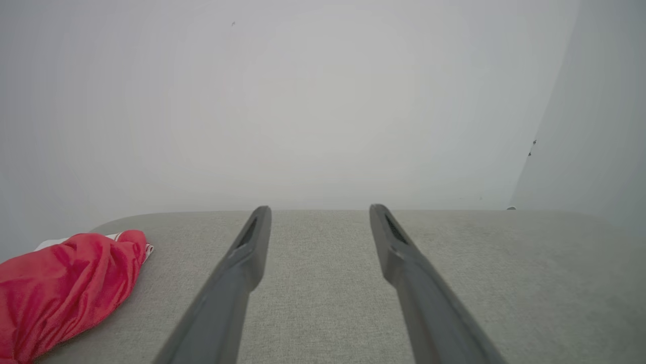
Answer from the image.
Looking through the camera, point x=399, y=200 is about 680 mm away.
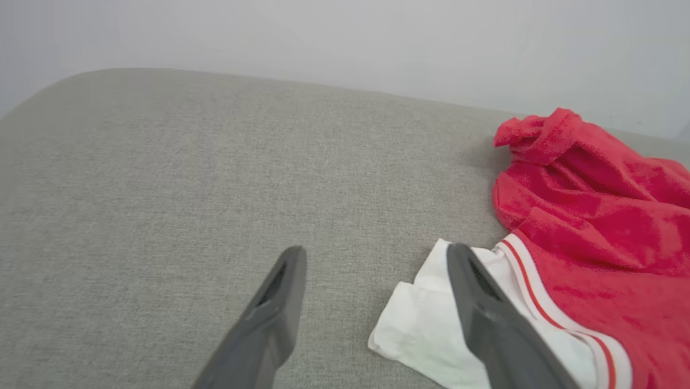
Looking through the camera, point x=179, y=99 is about 379 mm away.
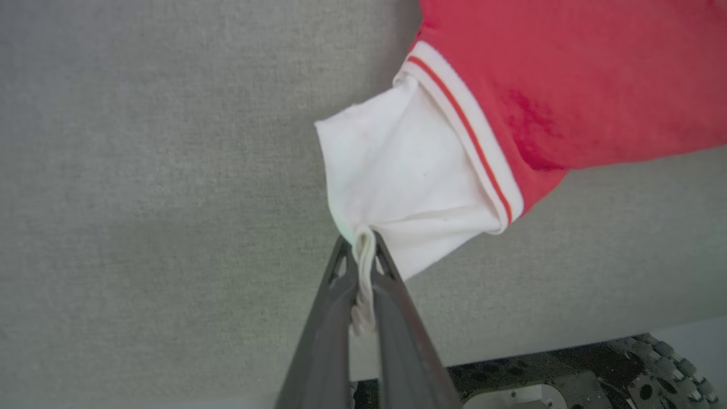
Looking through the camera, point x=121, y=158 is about 145 mm away.
